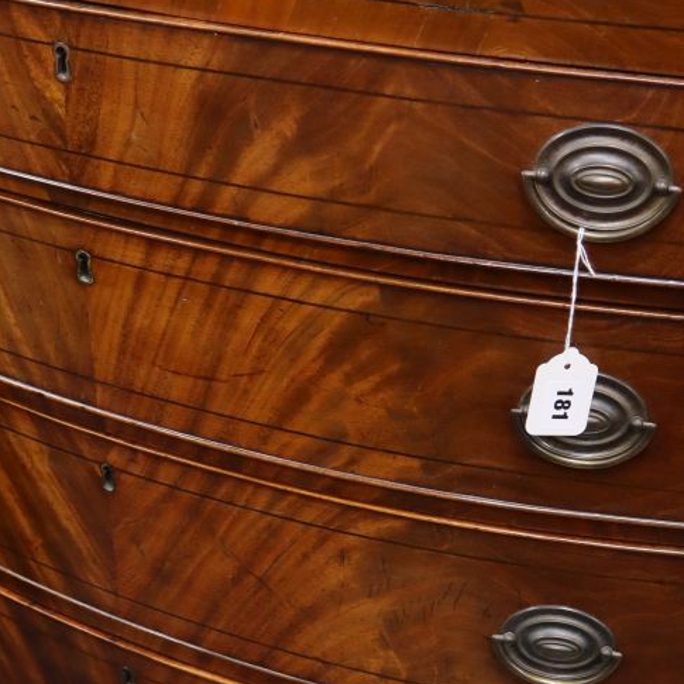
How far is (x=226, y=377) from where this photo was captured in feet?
3.45

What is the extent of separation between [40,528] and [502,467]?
446mm

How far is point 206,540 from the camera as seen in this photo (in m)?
1.13

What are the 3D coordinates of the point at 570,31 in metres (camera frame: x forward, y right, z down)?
(0.86, 0.14, -0.19)

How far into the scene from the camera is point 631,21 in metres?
0.85

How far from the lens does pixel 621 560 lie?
3.35 ft

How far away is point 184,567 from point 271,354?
24 cm

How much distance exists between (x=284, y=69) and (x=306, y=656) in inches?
19.3

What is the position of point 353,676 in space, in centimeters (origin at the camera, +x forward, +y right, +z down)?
(114, 1, 27)

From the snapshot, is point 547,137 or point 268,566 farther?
point 268,566

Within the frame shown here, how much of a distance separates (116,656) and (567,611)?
43 cm

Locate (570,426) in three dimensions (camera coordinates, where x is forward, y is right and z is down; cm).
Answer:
(95, 15, 6)

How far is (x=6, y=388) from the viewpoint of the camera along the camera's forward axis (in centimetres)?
117

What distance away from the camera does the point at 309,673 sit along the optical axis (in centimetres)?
116

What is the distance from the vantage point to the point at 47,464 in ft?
3.89

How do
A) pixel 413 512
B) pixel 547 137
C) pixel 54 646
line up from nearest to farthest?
pixel 547 137, pixel 413 512, pixel 54 646

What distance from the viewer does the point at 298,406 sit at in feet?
3.40

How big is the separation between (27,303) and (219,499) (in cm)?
22

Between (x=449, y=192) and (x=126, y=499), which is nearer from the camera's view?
(x=449, y=192)

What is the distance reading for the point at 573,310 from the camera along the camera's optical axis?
3.05ft

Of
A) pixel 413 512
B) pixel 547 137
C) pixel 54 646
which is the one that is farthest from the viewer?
pixel 54 646

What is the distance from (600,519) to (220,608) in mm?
339

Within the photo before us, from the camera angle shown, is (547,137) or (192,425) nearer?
(547,137)
